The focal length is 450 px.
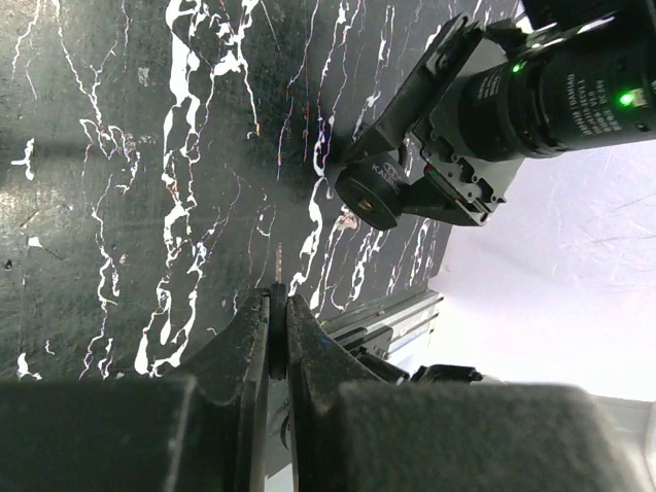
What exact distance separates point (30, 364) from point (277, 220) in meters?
0.174

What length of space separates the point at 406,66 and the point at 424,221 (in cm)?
22.0

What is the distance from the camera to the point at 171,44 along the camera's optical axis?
20.1cm

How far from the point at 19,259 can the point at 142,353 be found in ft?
0.310

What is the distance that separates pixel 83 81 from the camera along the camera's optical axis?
0.565 feet

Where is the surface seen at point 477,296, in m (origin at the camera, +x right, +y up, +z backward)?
(0.224, -0.078, -0.701)

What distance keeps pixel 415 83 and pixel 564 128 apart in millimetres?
98

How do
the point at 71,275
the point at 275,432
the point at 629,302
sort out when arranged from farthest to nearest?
1. the point at 629,302
2. the point at 275,432
3. the point at 71,275

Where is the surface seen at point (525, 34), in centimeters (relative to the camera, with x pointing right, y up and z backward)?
(11.8, 12.7, -28.0)

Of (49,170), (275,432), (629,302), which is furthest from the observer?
(629,302)

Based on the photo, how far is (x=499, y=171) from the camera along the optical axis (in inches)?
11.54

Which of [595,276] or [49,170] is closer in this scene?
[49,170]

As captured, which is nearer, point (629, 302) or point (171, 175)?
point (171, 175)

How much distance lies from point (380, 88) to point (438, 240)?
0.313m

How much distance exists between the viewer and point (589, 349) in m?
0.627

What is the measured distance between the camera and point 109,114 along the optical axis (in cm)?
18.6

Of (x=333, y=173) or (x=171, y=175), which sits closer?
(x=171, y=175)

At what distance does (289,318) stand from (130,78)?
0.462 ft

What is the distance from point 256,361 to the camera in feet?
0.288

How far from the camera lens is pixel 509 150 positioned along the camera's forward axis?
0.264 m

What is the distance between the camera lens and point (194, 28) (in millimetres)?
209

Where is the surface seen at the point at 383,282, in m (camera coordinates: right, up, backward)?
(0.062, -0.042, -0.520)

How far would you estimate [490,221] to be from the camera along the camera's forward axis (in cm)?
67.4
